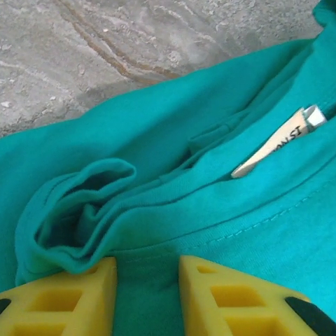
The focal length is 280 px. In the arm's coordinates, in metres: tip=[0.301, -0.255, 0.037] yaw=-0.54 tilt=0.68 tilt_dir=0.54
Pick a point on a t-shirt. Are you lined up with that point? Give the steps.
T-shirt: at (145, 140)
Going straight down, the gripper lands at: (145, 271)
Error right in the image ≈ 0.001 m
Error up in the image ≈ 0.046 m
Image right, in the arm's axes = (cos(yaw), sin(yaw)) = (cos(-0.54), sin(-0.54)) = (0.858, -0.514)
Image up, in the arm's axes = (-sin(yaw), cos(yaw)) = (0.514, 0.858)
Move = error right × image right + error up × image up = 0.001 × (0.858, -0.514) + 0.046 × (0.514, 0.858) = (0.025, 0.039) m
Goal = tip + move = (0.301, -0.255) + (0.025, 0.039) = (0.326, -0.216) m
Length of the move = √(0.025² + 0.039²) = 0.046 m
Lined up (within 0.02 m)? 0.046 ≥ 0.02, so no
